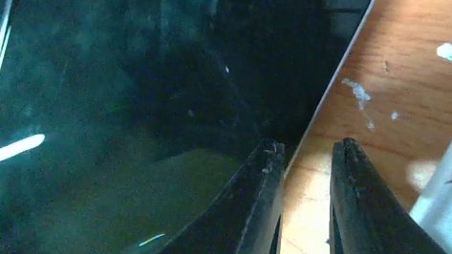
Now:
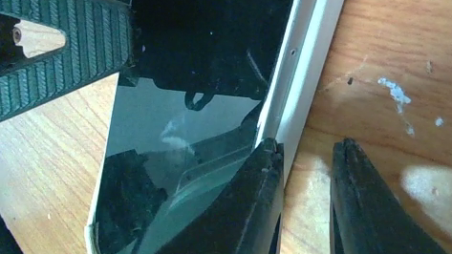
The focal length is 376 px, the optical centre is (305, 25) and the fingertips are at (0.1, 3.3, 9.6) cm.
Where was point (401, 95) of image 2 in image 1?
[362, 94]
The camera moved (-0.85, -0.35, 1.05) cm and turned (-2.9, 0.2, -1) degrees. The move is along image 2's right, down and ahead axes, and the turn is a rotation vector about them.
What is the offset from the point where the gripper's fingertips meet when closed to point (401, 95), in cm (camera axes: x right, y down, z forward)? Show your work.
Same point in image 1: (362, 94)
Lens distortion: small
With the camera's turn undone = (362, 94) rotated by (2.9, -0.2, 1) degrees = (359, 75)
Parallax in x = 359 - 401 = -42 px
Pixels from centre = 359 - 305 = 54 px
Depth = (focal length × move right - pixels from centre × move ahead) / parallax = (376 × (-0.85) - 54 × 1.05) / (-42) = (-319.6 - 56.7) / (-42) = -376.3 / (-42) = 9.0 cm
Right of the camera = (x - centre x) × depth / focal length = (401 - 305) × 9.0 / 376 = 2.3 cm
Down from the camera = (y - centre y) × depth / focal length = (95 - 25) × 9.0 / 376 = 1.7 cm
Offset = (right, down, depth) - fingertips = (2.3, 1.7, 9.0) - (0.1, 3.3, 9.6) = (2.2, -1.6, -0.6) cm
Between the fingers? maybe
